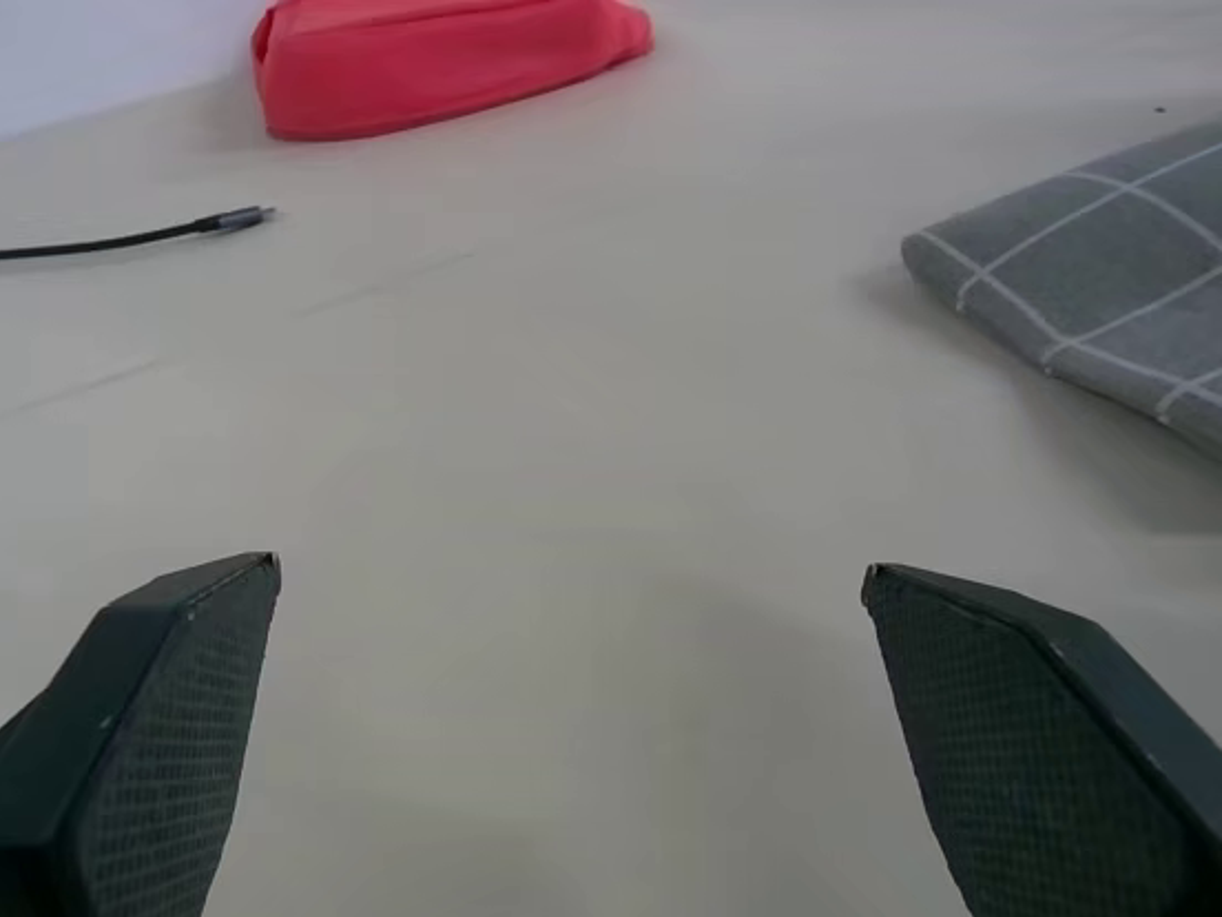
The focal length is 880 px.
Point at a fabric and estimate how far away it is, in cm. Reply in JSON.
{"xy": [348, 67], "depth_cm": 42.4}
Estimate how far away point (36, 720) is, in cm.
6.3
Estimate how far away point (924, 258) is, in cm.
24.2
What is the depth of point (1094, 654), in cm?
6.9
